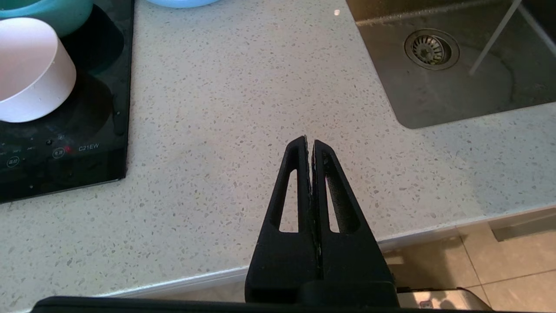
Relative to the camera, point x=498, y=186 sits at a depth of 0.263 m.
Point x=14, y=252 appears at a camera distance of 0.264 m.
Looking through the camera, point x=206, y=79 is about 0.330 m away.
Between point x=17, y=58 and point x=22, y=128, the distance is 0.097 m.
